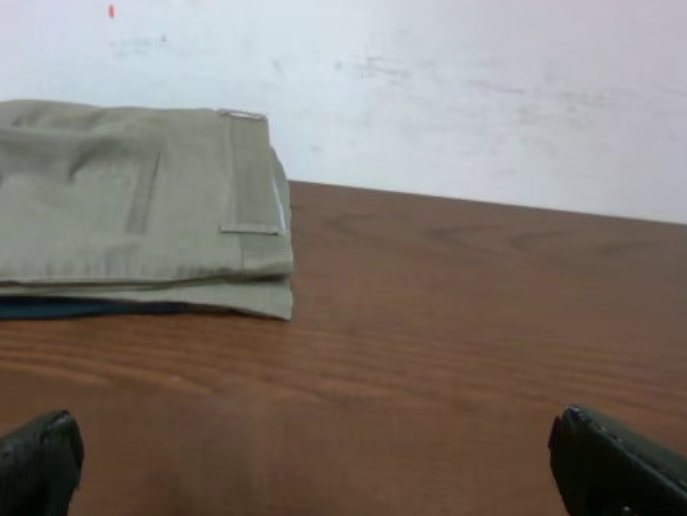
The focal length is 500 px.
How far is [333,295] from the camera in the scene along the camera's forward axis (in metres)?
0.420

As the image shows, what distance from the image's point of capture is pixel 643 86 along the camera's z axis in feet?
1.857

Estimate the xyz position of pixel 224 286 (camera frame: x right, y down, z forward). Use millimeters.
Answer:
(-88, 21, 363)

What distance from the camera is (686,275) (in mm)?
550

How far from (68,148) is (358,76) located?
0.302 meters

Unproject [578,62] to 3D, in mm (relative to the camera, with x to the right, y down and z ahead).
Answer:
(253, -211, 548)

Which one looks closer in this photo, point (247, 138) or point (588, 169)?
point (247, 138)

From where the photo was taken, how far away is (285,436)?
0.293 m

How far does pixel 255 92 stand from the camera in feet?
1.774

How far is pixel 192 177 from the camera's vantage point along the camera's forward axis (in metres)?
0.414

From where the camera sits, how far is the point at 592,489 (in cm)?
8.4

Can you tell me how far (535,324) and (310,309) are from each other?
193 mm

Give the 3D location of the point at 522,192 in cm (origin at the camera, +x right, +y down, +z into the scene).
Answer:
(22.0, -8.1, 62.7)

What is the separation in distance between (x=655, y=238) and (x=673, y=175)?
82 millimetres

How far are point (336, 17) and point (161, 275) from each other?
13.01 inches

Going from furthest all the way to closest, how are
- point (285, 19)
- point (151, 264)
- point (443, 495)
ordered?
1. point (285, 19)
2. point (151, 264)
3. point (443, 495)

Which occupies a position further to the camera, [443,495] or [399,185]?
[399,185]

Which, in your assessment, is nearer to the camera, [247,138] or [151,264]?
[151,264]

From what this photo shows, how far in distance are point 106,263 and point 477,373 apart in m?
0.270

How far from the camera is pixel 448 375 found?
1.181 ft

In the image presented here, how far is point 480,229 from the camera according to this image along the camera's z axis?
0.569 m

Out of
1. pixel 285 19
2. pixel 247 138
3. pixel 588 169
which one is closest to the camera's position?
pixel 247 138

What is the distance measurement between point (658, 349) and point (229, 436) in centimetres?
35.9
